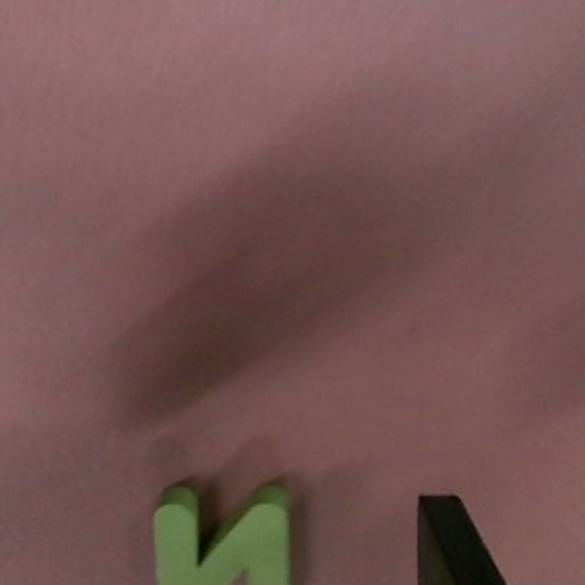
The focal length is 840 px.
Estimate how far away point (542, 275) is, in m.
0.18
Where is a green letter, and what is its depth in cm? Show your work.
Location: (249, 546)
Edge pixels: (157, 554), (288, 554)
Apparent size = 288 − 157 = 131 px
Actual size ≈ 2.9 cm
Distance from the camera = focal length × actual size ÷ apparent size = 840 × 2.9 ÷ 131 = 18.6 cm
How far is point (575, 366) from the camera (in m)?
0.18
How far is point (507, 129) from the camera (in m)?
0.17
